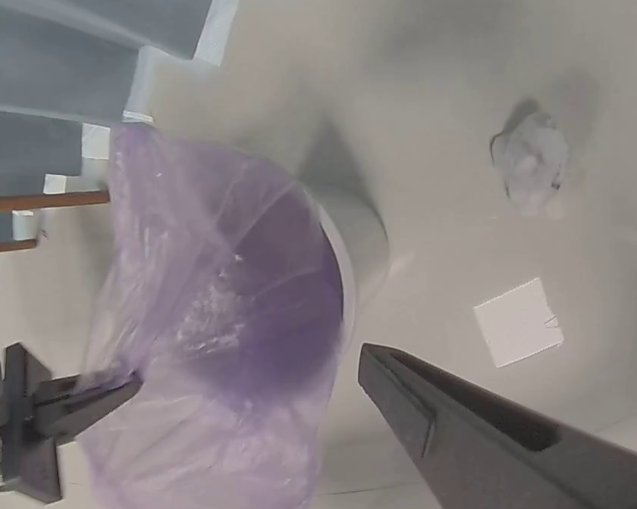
Could you estimate how far the spot at pixel (344, 451) is from the camera?
a) 95.3cm
b) 23.5cm
c) 59.7cm
d) 37.4cm
Answer: c) 59.7cm
Along the viewing direction, how far away is the spot at pixel (408, 276)?
a) 75.4cm
b) 53.0cm
Answer: b) 53.0cm
Guess how far the spot at pixel (365, 482) is from the lens.
a) 126.8cm
b) 59.3cm
c) 579.7cm
d) 271.1cm
Answer: b) 59.3cm
How far is the spot at pixel (298, 94) located from the spot at pixel (365, 482)?
a) 58.6cm
b) 352.3cm
c) 106.6cm
d) 193.8cm
Answer: a) 58.6cm
Depth reading at the spot at pixel (41, 436)?
a) 13.9cm
b) 28.7cm
c) 19.9cm
d) 9.6cm
Answer: c) 19.9cm
Give the depth of the spot at pixel (298, 94) relative to the camera.
a) 205.7cm
b) 54.0cm
c) 401.6cm
d) 105.4cm
Answer: b) 54.0cm
Distance of the spot at pixel (428, 245) from the lens?
a) 51.4cm
b) 13.3cm
c) 26.2cm
d) 101.0cm
Answer: a) 51.4cm
What's the camera depth reading for the spot at pixel (421, 237)?
a) 103.3cm
b) 25.8cm
c) 51.6cm
Answer: c) 51.6cm
